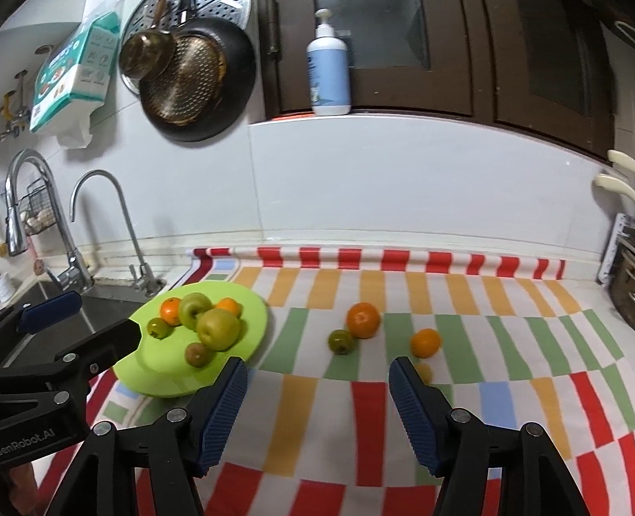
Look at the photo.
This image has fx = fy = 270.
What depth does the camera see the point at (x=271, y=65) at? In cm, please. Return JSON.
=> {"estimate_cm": 39.7}
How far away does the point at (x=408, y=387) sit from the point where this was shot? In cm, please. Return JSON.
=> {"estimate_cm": 8.8}
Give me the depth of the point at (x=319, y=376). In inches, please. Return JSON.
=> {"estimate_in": 10.4}
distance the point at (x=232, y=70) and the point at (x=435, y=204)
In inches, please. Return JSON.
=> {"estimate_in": 14.7}
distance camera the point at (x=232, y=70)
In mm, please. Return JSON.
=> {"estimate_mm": 321}
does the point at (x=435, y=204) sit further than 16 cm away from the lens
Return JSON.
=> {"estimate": true}
